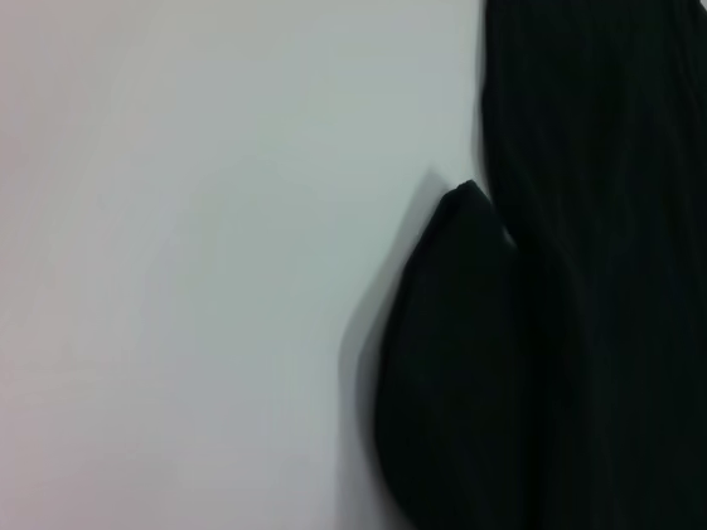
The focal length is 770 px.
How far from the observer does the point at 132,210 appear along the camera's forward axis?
7.00 inches

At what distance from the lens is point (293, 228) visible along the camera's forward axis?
0.215 metres

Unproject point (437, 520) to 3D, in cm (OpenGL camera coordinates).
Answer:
(2.2, -6.8, -20.7)

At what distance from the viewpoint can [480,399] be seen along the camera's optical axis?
0.243m

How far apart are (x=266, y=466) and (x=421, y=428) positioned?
52mm

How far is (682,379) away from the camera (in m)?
0.355

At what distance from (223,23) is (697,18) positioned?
0.502m

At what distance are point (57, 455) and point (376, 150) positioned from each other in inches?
5.87

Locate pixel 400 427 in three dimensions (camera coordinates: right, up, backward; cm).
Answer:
(1.3, -4.5, -21.2)

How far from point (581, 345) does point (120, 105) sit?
179mm

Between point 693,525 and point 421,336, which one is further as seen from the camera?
point 693,525

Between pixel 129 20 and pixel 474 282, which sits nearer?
pixel 129 20

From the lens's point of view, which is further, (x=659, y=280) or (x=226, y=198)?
(x=659, y=280)

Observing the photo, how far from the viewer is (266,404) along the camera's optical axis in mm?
186

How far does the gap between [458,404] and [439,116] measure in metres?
0.118

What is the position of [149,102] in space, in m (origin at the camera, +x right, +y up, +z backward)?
(-0.052, 0.041, -0.193)

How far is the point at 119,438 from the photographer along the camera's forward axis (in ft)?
0.509

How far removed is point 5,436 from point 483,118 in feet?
0.767

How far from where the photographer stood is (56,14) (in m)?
0.182

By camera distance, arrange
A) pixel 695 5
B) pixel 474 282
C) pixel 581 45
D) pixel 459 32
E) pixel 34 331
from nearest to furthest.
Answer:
pixel 34 331, pixel 474 282, pixel 459 32, pixel 581 45, pixel 695 5

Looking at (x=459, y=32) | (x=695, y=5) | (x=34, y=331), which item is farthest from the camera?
(x=695, y=5)

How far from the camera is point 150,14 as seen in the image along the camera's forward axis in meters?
0.205

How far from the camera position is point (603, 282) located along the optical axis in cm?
33.1
